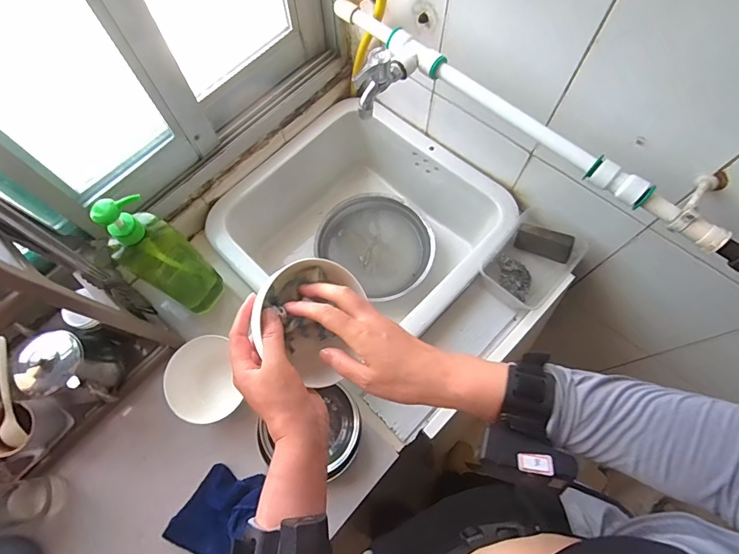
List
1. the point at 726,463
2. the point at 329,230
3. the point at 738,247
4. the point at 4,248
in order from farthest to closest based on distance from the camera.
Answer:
the point at 329,230, the point at 738,247, the point at 4,248, the point at 726,463

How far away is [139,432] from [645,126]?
0.849m

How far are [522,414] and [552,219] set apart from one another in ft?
1.723

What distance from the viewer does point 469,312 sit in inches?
29.38

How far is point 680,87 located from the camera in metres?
0.464

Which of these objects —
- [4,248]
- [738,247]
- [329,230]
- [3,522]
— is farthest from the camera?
[329,230]

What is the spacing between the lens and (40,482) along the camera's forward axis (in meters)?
0.592

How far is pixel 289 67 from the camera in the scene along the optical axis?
78.2 centimetres

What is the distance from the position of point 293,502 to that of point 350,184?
2.480 feet

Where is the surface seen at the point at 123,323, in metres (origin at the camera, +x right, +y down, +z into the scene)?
(-0.325, 0.062, 0.535)

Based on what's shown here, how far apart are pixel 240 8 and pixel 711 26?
620 millimetres

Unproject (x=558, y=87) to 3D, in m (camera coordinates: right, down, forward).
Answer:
(0.249, -0.250, 0.552)

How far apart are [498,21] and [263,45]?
1.297 feet

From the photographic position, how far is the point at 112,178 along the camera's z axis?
61.0 centimetres

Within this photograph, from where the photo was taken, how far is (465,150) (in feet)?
2.589

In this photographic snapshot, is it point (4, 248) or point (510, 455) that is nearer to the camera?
point (510, 455)

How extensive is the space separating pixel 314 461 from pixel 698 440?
0.930 ft

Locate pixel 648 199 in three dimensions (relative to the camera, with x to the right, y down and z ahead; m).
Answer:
(0.333, -0.094, 0.505)

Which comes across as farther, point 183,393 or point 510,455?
point 183,393

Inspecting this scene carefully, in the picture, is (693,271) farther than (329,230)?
No

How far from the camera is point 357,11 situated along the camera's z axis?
2.019 ft

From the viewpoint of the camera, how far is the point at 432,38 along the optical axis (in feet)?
2.089

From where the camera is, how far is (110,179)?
0.609 m
